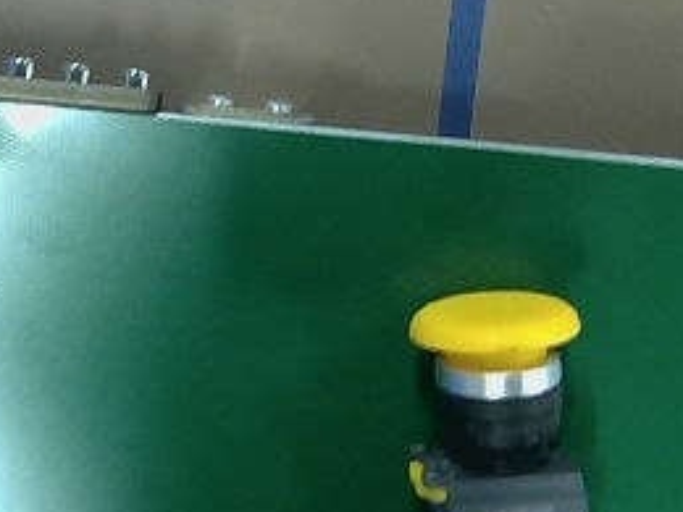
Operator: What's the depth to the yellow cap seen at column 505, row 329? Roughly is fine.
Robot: Around 30 cm.
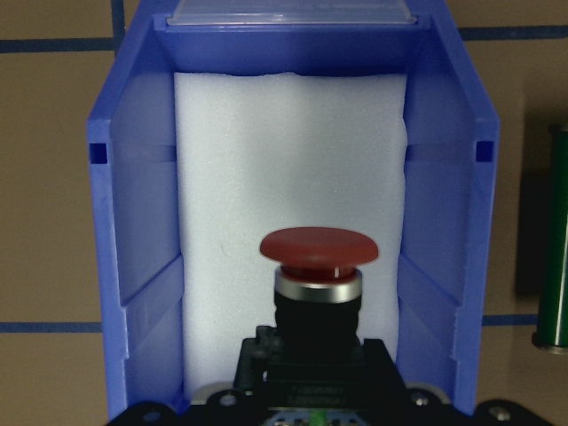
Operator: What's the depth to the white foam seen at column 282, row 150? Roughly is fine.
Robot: Around 31 cm.
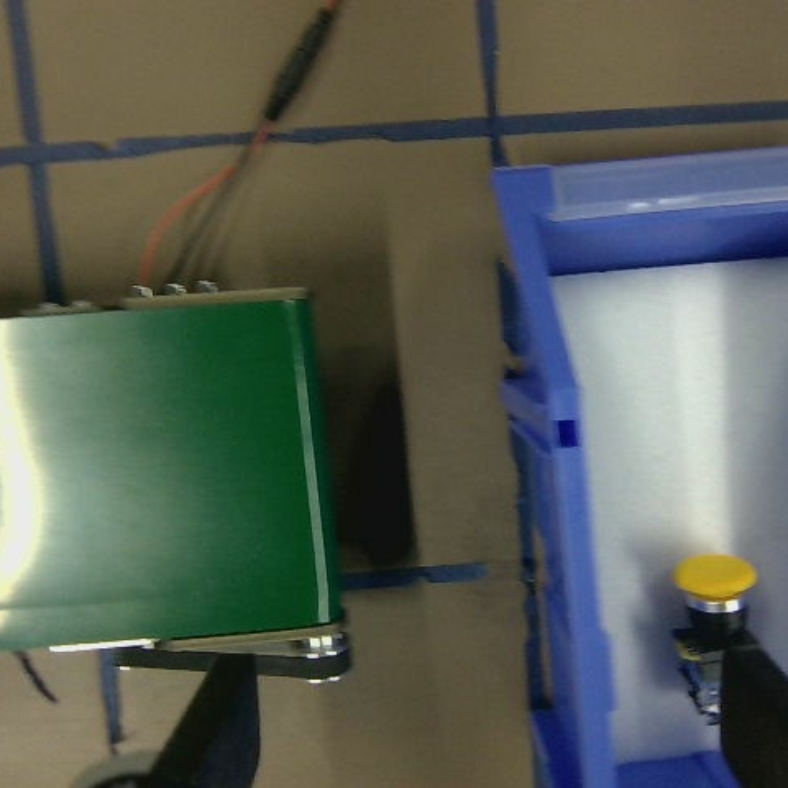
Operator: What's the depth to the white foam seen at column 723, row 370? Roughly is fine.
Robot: Around 39 cm.
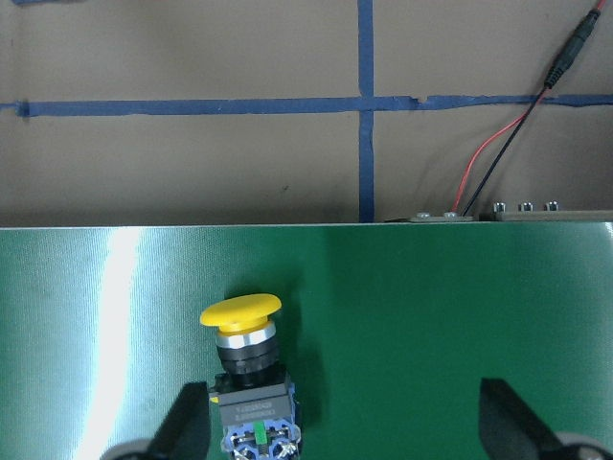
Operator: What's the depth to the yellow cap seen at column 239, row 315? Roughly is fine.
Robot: Around 21 cm.
